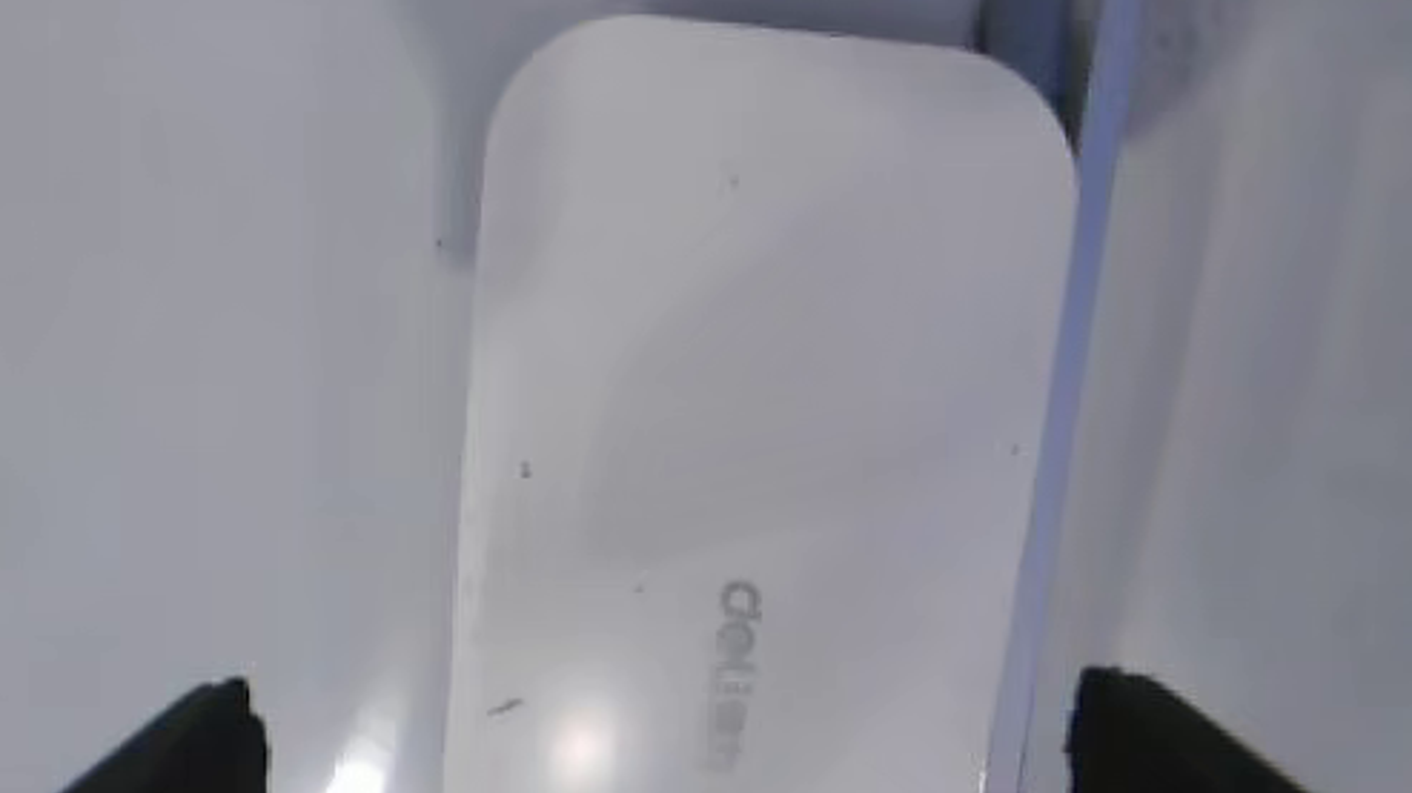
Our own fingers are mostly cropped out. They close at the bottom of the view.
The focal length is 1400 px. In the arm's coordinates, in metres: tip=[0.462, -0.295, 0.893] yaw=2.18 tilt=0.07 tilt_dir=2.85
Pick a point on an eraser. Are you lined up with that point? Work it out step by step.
Eraser: at (740, 553)
Where the gripper would land: (638, 572)
Gap right in the picture ≈ 0.011 m
Gap up in the picture ≈ 0.002 m
Picture right, in the arm's axes = (cos(yaw), sin(yaw)) = (cos(2.18), sin(2.18)) = (-0.572, 0.820)
Picture up, in the arm's axes = (-sin(yaw), cos(yaw)) = (-0.820, -0.572)
Move = gap right × picture right + gap up × picture up = 0.011 × (-0.572, 0.820) + 0.002 × (-0.820, -0.572) = (-0.008, 0.008) m
New position = tip + move = (0.462, -0.295) + (-0.008, 0.008) = (0.454, -0.287) m
Distance to move = √((-0.008)² + 0.008²) = 0.011 m
Lined up (within 0.02 m)? 0.011 < 0.02, so yes
